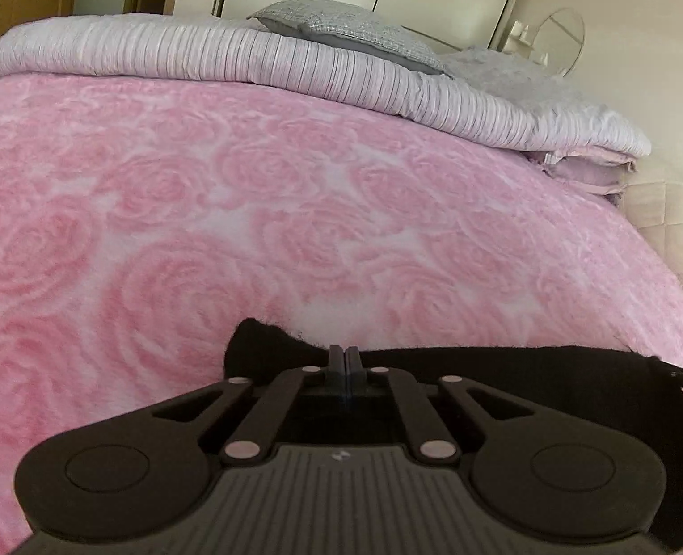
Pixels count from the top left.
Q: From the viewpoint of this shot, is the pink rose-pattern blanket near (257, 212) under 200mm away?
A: No.
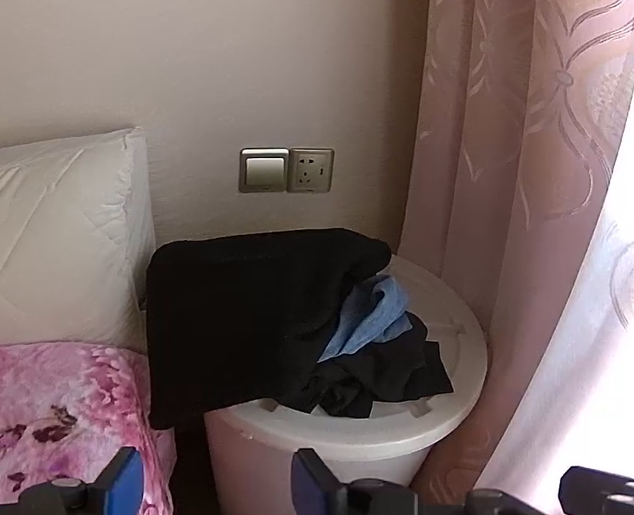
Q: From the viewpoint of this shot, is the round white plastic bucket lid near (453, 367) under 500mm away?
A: No.
